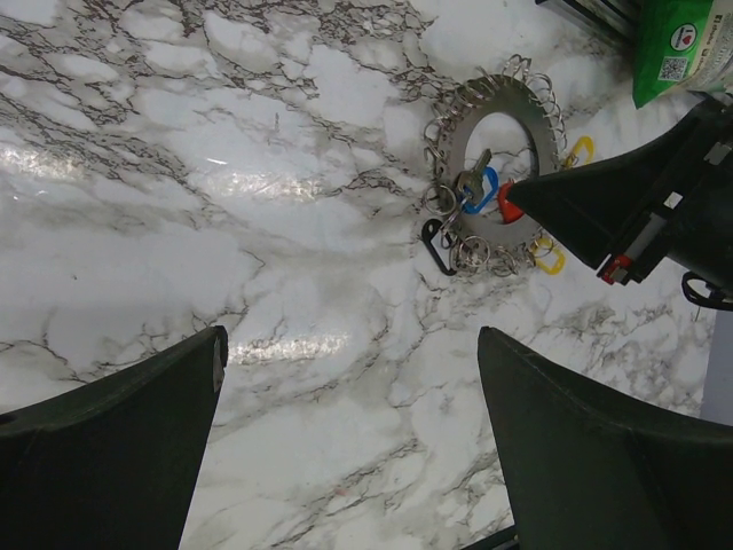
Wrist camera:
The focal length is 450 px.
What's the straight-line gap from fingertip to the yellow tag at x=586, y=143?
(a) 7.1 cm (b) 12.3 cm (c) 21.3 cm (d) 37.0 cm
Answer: d
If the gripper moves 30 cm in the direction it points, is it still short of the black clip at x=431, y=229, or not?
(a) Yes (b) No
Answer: b
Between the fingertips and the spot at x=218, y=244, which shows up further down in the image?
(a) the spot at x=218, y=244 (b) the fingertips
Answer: b
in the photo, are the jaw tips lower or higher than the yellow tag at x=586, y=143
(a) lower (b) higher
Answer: a
